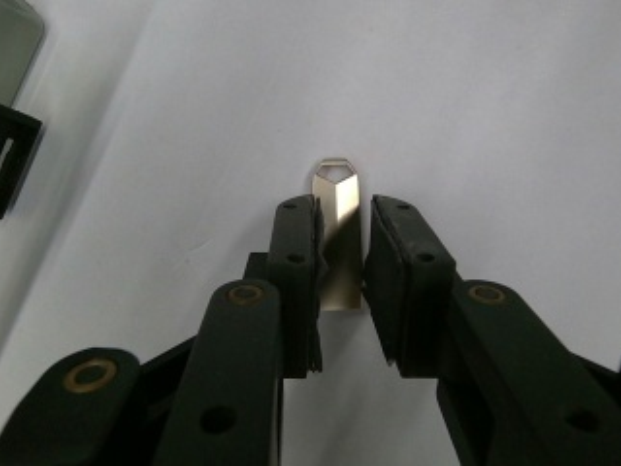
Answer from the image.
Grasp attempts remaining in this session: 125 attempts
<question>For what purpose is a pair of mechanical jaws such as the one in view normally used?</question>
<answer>Grasping and holding objects</answer>
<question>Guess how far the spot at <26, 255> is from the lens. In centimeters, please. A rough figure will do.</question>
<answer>11 cm</answer>
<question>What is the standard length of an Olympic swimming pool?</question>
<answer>50 metres</answer>
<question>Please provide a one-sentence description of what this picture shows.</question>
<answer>Two dark gripper fingers are positioned on either side of a small, shiny metallic object lying on a plain, pale surface.</answer>
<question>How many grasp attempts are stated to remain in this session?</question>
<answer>125 attempts</answer>
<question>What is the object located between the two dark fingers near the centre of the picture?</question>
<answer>A small, silvery metal stick</answer>
